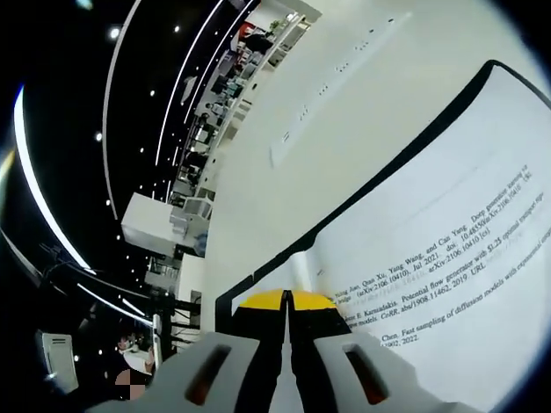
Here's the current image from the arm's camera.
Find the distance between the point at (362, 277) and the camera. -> 7.9cm
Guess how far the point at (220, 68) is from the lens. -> 345.9cm
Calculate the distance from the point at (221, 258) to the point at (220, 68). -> 483.0cm
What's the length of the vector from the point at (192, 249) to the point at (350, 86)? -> 416.9cm
